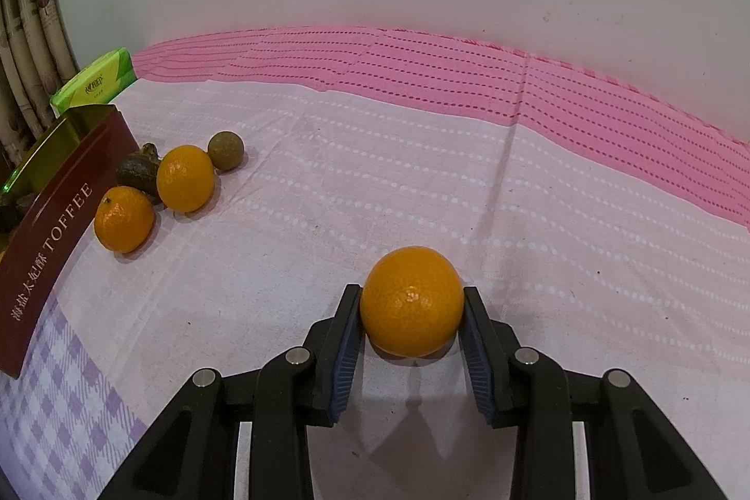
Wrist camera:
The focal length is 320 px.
The orange is approximately 3.5 cm in width.
By my estimate, the bench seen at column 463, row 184 is 16.9 cm from the camera.
